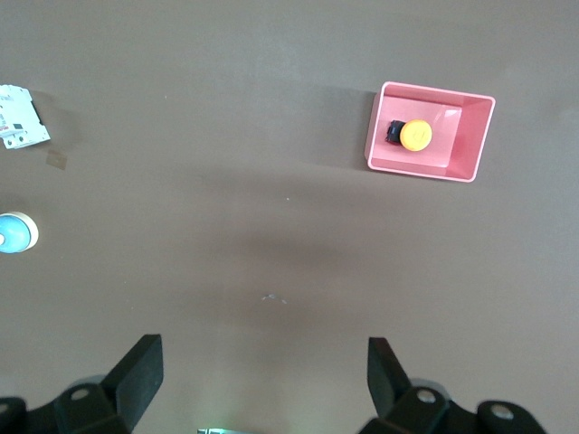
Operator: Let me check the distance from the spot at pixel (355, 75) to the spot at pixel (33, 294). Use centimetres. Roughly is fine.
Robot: 63cm
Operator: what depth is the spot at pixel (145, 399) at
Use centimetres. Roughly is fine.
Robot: 13cm
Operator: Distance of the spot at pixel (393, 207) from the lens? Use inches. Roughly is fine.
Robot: 21in
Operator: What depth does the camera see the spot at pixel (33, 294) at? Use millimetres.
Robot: 586mm
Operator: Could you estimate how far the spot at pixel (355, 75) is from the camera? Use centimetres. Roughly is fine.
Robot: 49cm
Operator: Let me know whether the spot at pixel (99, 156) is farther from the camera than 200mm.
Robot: Yes
